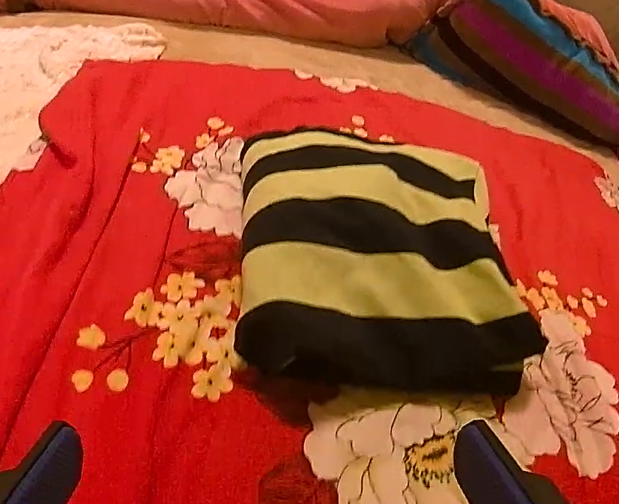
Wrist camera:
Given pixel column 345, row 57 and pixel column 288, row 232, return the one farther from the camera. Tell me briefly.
Probably pixel column 345, row 57.
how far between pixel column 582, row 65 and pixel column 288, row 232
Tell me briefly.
Looks like 83.8 centimetres.
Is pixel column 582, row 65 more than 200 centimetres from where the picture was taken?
No.
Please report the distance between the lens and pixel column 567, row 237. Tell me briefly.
That's 49.8 centimetres.
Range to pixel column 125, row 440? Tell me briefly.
About 21.1 centimetres from the camera.
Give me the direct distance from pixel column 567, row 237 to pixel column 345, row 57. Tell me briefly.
Roughly 53.2 centimetres.
